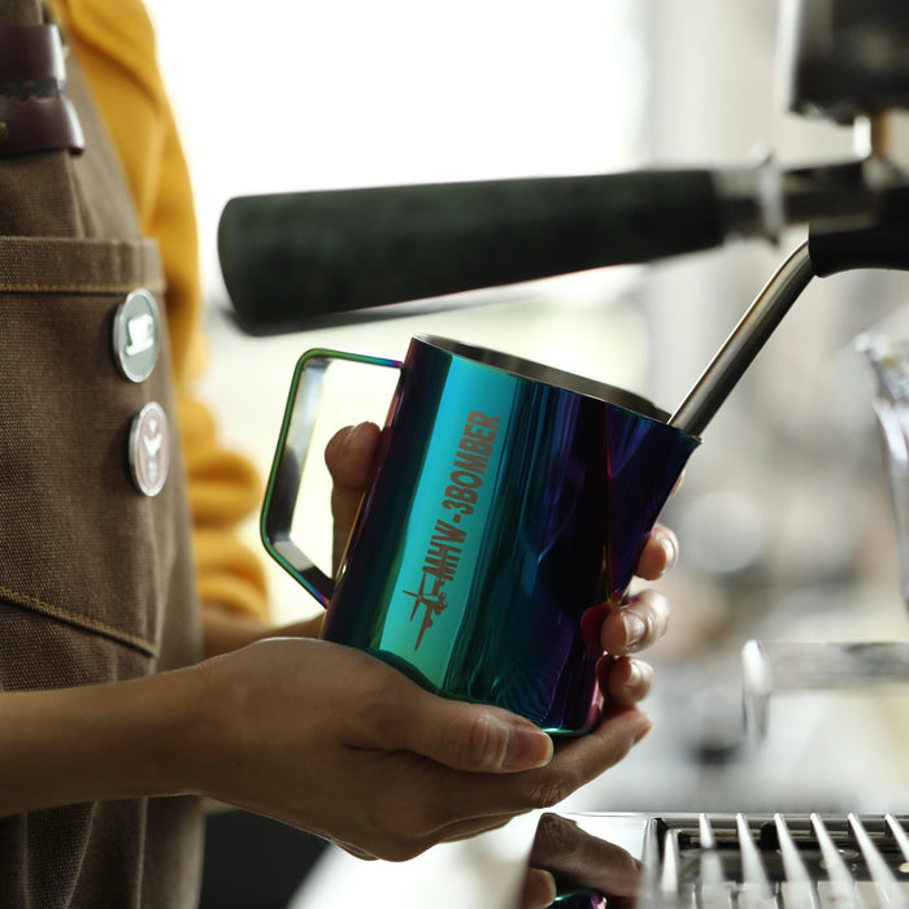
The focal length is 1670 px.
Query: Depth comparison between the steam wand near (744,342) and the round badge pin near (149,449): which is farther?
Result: The round badge pin.
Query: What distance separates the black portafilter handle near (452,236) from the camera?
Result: 485 millimeters.
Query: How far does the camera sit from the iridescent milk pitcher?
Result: 490 millimeters.
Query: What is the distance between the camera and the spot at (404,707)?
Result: 488 millimeters.
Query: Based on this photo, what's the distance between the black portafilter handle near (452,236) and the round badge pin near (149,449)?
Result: 214 millimeters.
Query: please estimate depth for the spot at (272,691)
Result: 501 millimeters.
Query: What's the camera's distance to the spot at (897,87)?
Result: 532 millimeters.
